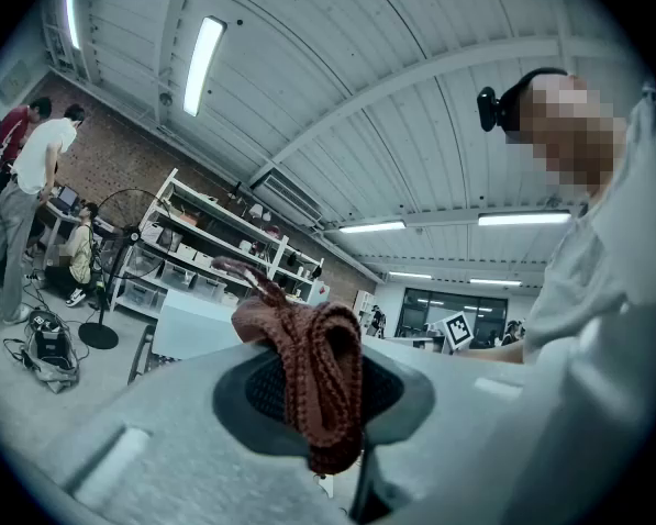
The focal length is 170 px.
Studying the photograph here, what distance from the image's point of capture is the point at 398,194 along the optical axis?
86.18 inches

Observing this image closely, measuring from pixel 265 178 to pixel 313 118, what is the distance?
4.519ft

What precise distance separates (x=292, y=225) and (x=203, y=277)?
212.3cm

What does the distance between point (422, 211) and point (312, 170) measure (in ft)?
5.912

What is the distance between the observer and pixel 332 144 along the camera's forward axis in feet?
5.606

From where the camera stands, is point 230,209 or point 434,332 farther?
point 230,209

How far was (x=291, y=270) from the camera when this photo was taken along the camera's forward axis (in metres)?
3.200

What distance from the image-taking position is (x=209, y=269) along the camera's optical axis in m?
1.944

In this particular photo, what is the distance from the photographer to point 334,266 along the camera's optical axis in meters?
4.679

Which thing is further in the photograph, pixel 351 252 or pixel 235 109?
pixel 351 252

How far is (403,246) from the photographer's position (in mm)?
3681

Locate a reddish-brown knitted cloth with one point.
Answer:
[304, 361]

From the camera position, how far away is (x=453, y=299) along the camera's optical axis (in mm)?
4635

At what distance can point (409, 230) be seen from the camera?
2.989 metres

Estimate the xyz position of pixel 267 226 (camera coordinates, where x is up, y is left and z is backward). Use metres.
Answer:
(0.681, 1.156, -2.996)

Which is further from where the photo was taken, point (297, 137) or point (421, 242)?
point (421, 242)

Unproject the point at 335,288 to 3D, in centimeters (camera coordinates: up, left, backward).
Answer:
(-75.1, -22.5, -476.8)

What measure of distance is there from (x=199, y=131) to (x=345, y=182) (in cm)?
257.1
